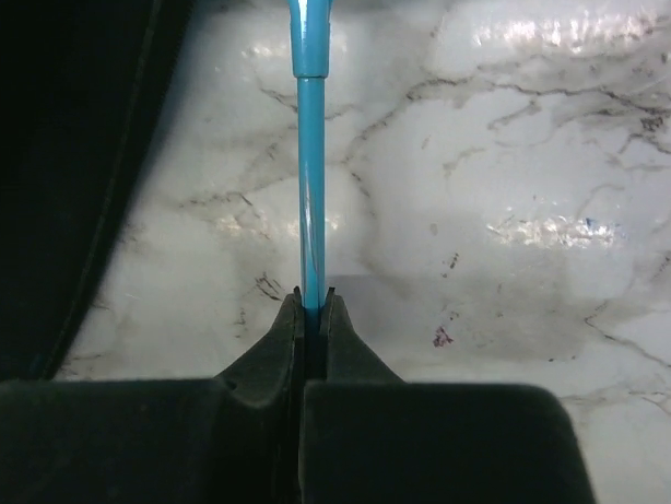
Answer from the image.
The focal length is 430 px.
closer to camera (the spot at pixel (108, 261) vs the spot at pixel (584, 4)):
the spot at pixel (584, 4)
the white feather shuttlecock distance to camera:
can't see any white feather shuttlecock
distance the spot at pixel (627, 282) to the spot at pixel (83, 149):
7.8 inches
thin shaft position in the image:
(312, 150)
